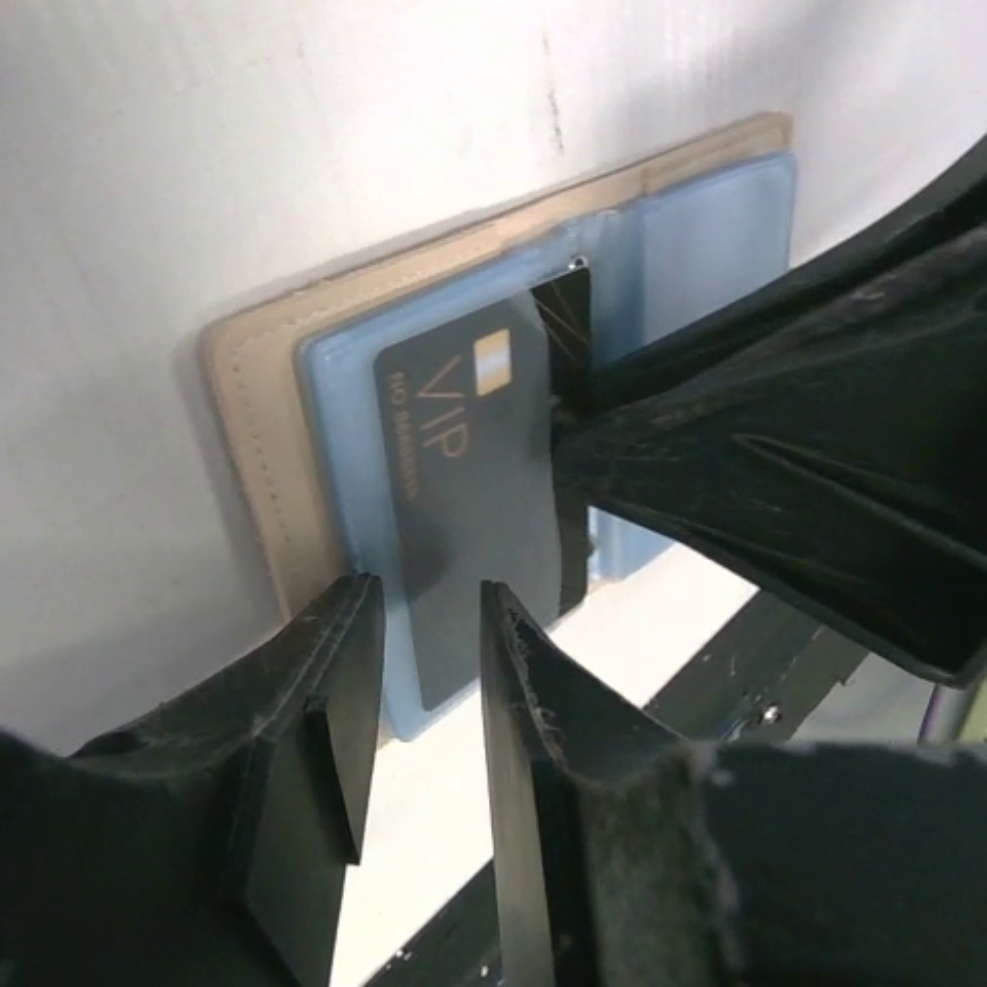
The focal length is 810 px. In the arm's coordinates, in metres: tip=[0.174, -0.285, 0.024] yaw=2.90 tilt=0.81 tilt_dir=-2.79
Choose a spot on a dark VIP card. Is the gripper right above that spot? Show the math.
Dark VIP card: at (465, 389)
Spot straight below the gripper: (401, 570)
Offset right in the picture: about 0.014 m
Offset up in the picture: about 0.033 m
Picture right, in the arm's axes = (cos(yaw), sin(yaw)) = (cos(2.90), sin(2.90)) = (-0.971, 0.239)
Picture up, in the arm's axes = (-sin(yaw), cos(yaw)) = (-0.239, -0.971)
Move = offset right * picture right + offset up * picture up = 0.014 * (-0.971, 0.239) + 0.033 * (-0.239, -0.971) = (-0.021, -0.029) m
Goal = tip + move = (0.174, -0.285) + (-0.021, -0.029) = (0.153, -0.314) m
Length of the move = sqrt((-0.021)^2 + (-0.029)^2) = 0.036 m
Lined up (within 0.02 m)? 0.036 >= 0.02, so no
